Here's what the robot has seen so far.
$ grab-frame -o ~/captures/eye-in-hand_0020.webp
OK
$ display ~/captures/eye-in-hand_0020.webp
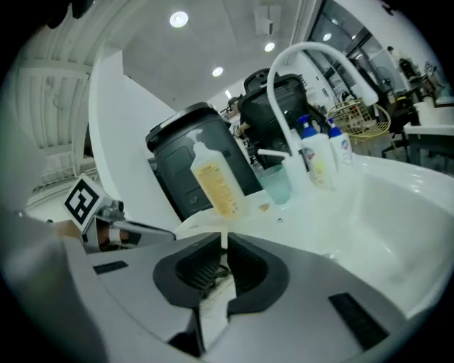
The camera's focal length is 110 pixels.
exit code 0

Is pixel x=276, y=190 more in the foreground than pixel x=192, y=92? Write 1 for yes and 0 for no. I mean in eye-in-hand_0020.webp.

1

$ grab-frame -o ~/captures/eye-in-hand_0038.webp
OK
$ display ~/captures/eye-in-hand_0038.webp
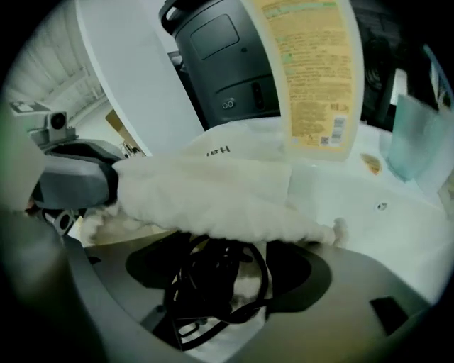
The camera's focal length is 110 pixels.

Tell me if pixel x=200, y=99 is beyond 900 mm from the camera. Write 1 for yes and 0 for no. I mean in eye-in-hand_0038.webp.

0

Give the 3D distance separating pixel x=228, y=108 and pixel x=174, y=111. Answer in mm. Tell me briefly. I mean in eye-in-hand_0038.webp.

Estimated: 204 mm.

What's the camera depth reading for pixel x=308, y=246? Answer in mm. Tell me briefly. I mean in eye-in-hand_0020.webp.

About 236 mm from the camera.

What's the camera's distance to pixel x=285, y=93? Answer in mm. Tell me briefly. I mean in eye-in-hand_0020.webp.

That's 569 mm.

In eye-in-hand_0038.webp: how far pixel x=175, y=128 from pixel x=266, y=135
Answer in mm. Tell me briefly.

Roughly 328 mm in a straight line.

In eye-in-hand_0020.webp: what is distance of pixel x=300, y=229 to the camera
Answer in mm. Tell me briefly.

253 mm.

